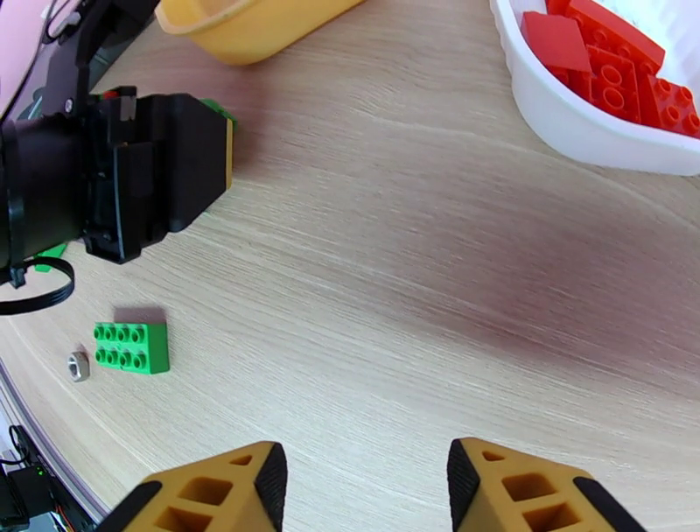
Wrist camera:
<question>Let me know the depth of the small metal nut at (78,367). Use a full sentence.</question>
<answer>The distance between the lens and the small metal nut at (78,367) is 223 mm.</answer>
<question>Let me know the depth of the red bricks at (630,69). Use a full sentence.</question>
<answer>The distance between the lens and the red bricks at (630,69) is 129 mm.</answer>
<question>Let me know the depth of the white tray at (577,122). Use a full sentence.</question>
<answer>The distance between the lens and the white tray at (577,122) is 112 mm.</answer>
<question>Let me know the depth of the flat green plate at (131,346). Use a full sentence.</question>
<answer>The distance between the lens and the flat green plate at (131,346) is 196 mm.</answer>
